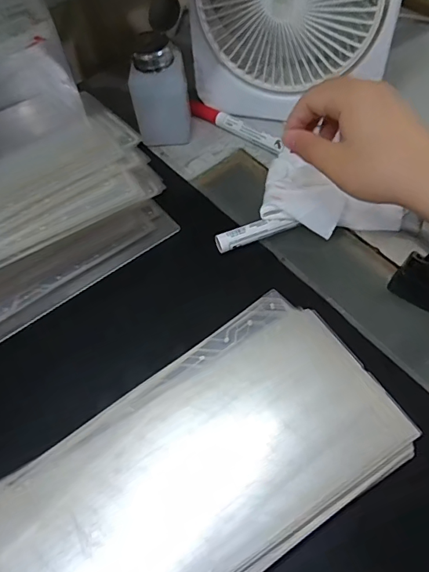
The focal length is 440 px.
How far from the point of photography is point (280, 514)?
26.3cm

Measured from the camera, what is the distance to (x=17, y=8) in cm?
36.4

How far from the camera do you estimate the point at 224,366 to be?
1.034 ft

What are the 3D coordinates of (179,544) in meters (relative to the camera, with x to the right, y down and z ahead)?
(-0.020, 0.150, 0.256)

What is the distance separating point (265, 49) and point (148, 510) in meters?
0.411

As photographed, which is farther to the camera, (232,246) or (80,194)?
(232,246)

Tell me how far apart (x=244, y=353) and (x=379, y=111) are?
18.8cm

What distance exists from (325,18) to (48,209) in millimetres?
292

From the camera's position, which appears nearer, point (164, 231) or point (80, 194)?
point (80, 194)

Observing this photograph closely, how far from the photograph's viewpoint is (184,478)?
0.274m

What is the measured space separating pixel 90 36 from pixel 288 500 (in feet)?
1.923

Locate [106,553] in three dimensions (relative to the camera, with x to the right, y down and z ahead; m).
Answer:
(-0.063, 0.156, 0.257)

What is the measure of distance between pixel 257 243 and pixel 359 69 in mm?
189

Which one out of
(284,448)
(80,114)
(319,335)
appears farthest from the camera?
(80,114)

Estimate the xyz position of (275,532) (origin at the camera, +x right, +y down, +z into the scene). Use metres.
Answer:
(0.036, 0.145, 0.260)

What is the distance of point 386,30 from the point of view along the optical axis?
38.9 centimetres

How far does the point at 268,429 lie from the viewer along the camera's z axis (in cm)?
28.7

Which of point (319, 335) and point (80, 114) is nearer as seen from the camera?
point (319, 335)

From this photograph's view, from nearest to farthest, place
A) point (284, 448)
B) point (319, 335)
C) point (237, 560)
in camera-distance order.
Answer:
point (237, 560) < point (284, 448) < point (319, 335)

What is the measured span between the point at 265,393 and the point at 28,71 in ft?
1.156

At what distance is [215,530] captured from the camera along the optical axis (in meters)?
0.258

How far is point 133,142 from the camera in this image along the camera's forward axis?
1.196 ft

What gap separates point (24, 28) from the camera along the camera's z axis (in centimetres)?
37.6
